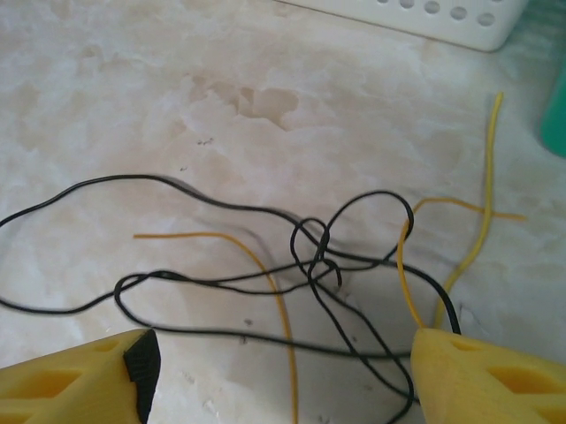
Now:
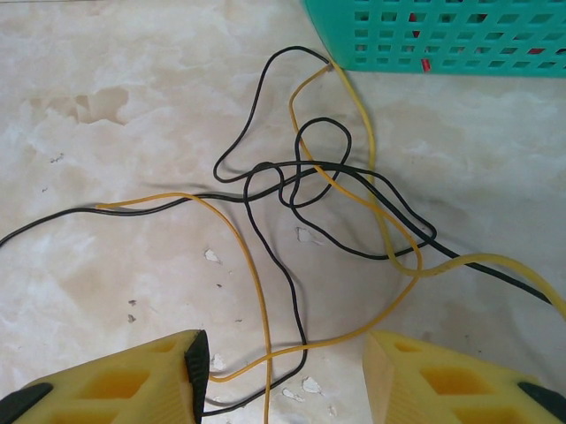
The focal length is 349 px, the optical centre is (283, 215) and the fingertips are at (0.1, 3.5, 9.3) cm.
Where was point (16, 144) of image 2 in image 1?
[167, 114]
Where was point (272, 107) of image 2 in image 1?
[456, 164]
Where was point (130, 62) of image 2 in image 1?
[308, 71]
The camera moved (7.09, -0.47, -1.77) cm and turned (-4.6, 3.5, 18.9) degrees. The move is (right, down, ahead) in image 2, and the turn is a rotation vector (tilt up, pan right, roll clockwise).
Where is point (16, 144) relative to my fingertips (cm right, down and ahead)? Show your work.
Same point in image 1: (167, 114)
Lens distortion: small
Without the rotation = (167, 114) rotated by (4.6, -3.5, -18.9) degrees = (107, 130)
Shift in x = 107 - 16 = 91 px
Pixels from centre = 107 - 283 = -176 px
Depth = (focal length * move right - pixels from centre * move ahead) / shift = (349 * 7.09 - (-176) * (-1.77)) / 91 = (2474.41 - 311.52) / 91 = 2162.89 / 91 = 23.8 cm
Right of the camera: about -18.5 cm
Down from the camera: about -4.9 cm
Offset = (right, down, depth) - fingertips = (-18.5, -4.9, 23.8) - (0.1, 3.5, 9.3) = (-18.6, -8.4, 14.5) cm
Between the fingers? no
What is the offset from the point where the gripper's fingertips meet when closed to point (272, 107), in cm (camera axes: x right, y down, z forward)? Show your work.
Same point in image 1: (456, 164)
Lens distortion: small
Without the rotation = (456, 164) rotated by (4.6, -3.5, -18.9) degrees = (404, 87)
Shift in x = 404 - 272 = 132 px
Pixels from centre = 404 - 283 = 121 px
Depth = (focal length * move right - pixels from centre * move ahead) / shift = (349 * 7.09 - 121 * (-1.77)) / 132 = (2474.41 - (-214.17)) / 132 = 2688.58 / 132 = 20.4 cm
Right of the camera = (x - centre x) * depth / focal length = (272 - 283) * 20.4 / 349 = -0.6 cm
Down from the camera = (y - centre y) * depth / focal length = (107 - 215) * 20.4 / 349 = -6.3 cm
Offset = (right, down, depth) - fingertips = (-0.6, -6.3, 20.4) - (0.1, 3.5, 9.3) = (-0.7, -9.8, 11.1) cm
Between the fingers? no
